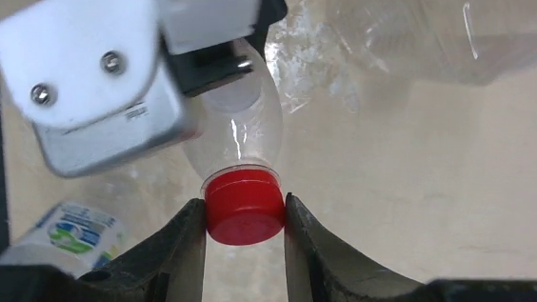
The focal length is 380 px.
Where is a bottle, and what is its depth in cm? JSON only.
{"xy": [233, 155], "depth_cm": 15.4}
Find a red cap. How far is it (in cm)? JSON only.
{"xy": [244, 200], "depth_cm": 13.7}
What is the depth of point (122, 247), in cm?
30.4
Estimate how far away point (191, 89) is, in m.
0.09
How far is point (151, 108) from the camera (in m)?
0.09
